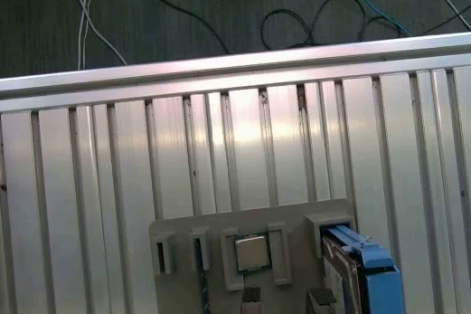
Prompt: is the square processor chip seen at (252, 252) over 0.06m wide
Response: no

Prompt: What's the length of the vector from the square processor chip seen at (252, 252) to the holder seen at (287, 221)?
Response: about 0.046m

